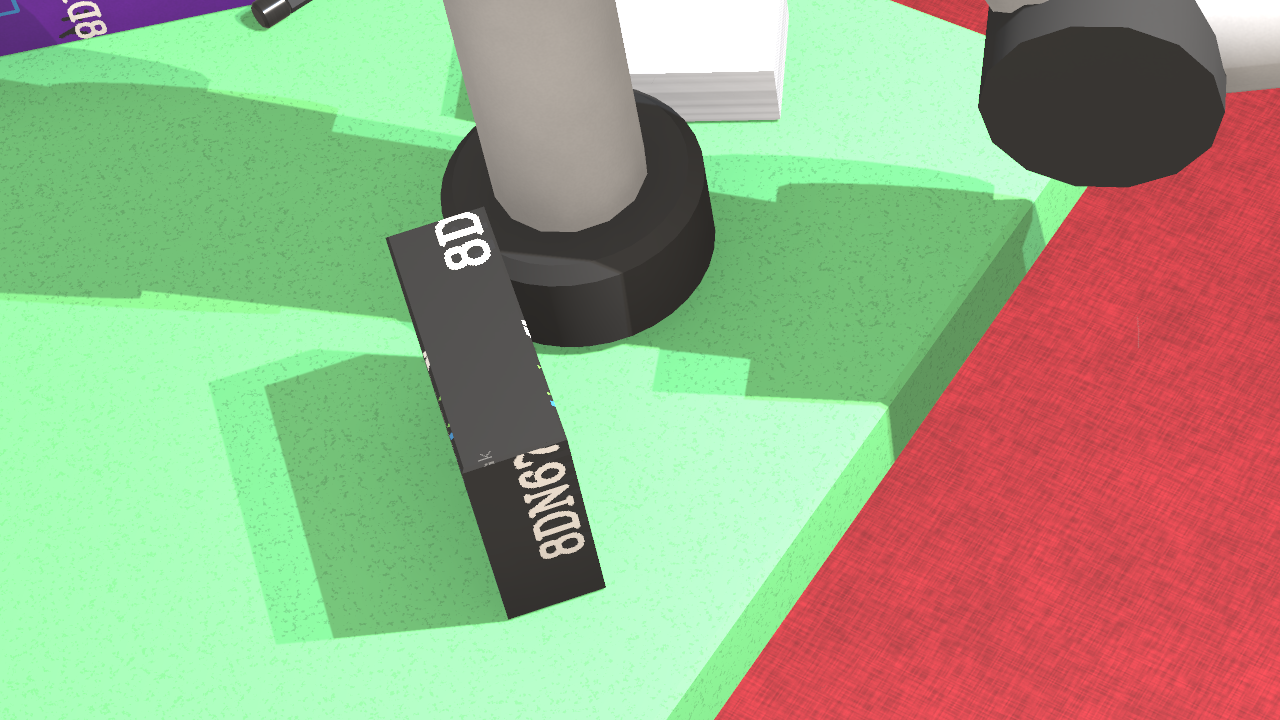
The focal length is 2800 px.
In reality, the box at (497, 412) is 2.6 centimeters wide.
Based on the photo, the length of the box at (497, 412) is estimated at 10.3 centimeters.
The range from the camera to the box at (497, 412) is 68.2 centimeters.
